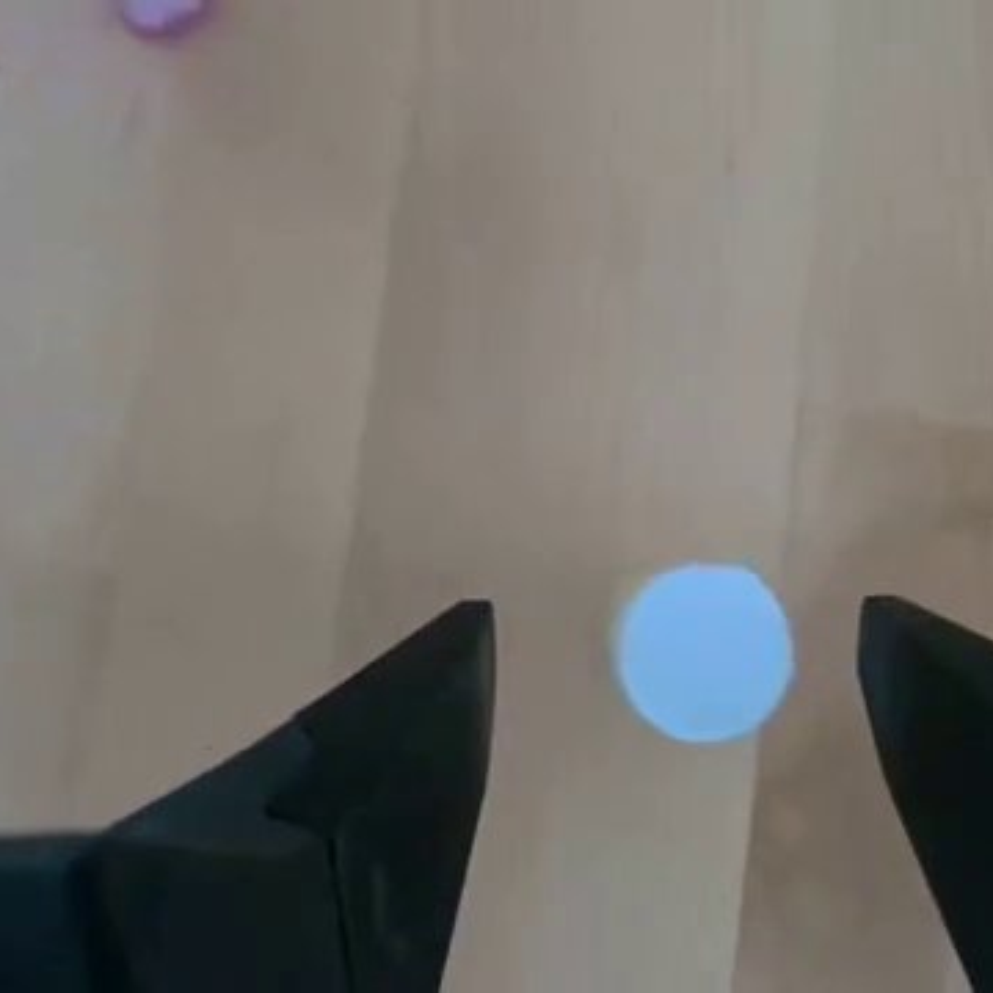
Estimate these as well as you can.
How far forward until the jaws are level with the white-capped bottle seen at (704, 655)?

22 millimetres

